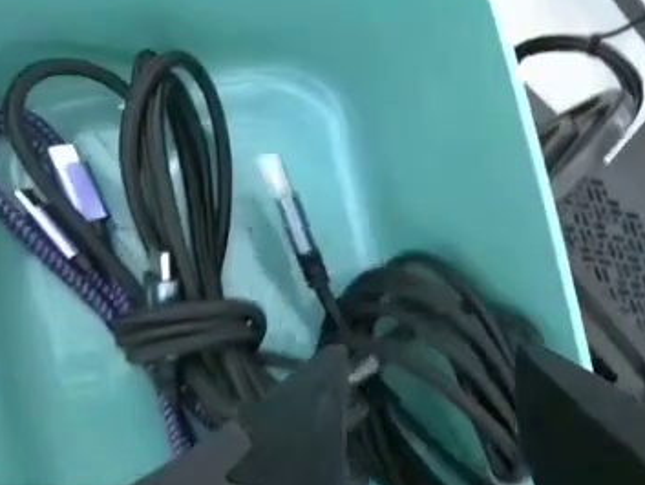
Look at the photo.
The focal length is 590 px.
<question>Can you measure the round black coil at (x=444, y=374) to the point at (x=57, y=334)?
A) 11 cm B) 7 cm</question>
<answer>A</answer>
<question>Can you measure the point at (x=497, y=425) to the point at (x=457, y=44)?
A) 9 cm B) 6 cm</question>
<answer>A</answer>
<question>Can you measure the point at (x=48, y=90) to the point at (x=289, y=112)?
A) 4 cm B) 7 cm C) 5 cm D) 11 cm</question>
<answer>B</answer>
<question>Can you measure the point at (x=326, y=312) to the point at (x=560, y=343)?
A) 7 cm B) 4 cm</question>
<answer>A</answer>
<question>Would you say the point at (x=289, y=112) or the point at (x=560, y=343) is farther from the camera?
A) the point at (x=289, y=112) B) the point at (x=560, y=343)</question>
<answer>A</answer>
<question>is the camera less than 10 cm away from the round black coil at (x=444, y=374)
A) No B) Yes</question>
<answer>A</answer>
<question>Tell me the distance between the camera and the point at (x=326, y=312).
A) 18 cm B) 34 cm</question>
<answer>A</answer>
